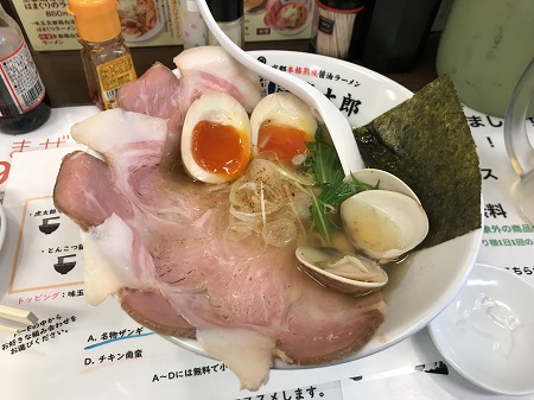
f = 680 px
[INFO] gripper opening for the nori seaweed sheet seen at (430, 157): 8.1 cm
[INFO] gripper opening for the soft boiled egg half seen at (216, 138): 4.1 cm
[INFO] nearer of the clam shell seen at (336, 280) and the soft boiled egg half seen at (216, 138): The clam shell
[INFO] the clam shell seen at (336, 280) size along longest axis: 4.9 cm
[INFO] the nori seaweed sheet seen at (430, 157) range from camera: 38.1 cm
